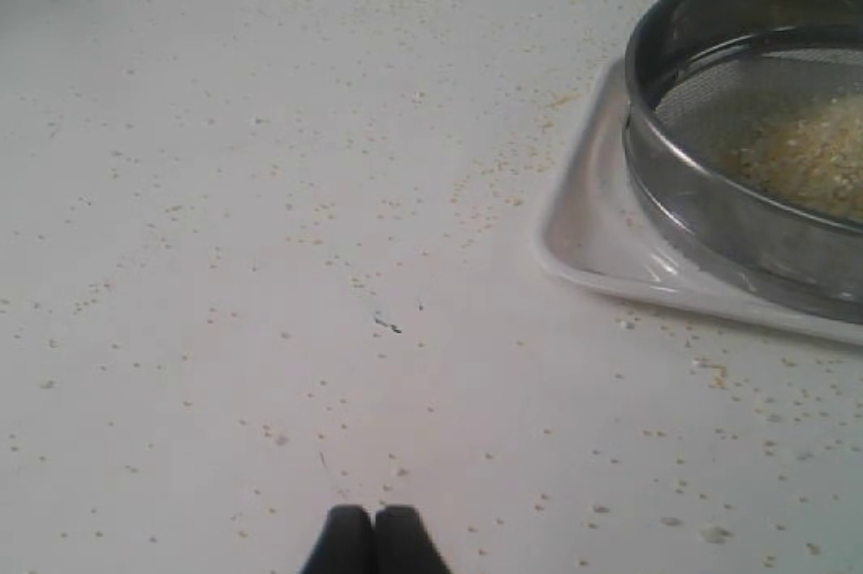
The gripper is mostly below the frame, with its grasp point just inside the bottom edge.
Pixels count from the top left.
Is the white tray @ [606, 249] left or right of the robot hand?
Right
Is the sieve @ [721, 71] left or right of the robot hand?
Right
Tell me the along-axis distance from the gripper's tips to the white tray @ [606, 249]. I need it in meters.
About 0.23 meters
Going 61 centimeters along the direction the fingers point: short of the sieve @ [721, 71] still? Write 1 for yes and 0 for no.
0
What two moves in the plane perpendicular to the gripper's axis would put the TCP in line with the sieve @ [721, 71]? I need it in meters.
Right by 0.18 meters and up by 0.06 meters
